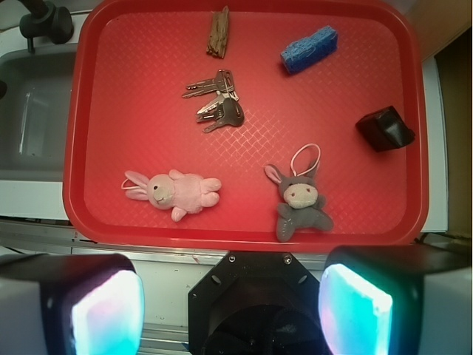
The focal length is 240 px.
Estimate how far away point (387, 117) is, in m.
0.233
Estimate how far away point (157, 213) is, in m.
0.291
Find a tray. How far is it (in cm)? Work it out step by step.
Pixel: (142, 49)
Endpoints: (69, 126), (425, 126)
Size in the image = 425 − 69 = 356 px
Real size ≈ 42.8 cm
Depth = focal length × real size ÷ size in the image = 240 × 42.8 ÷ 356 = 28.9 cm
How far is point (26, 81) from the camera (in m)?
0.349
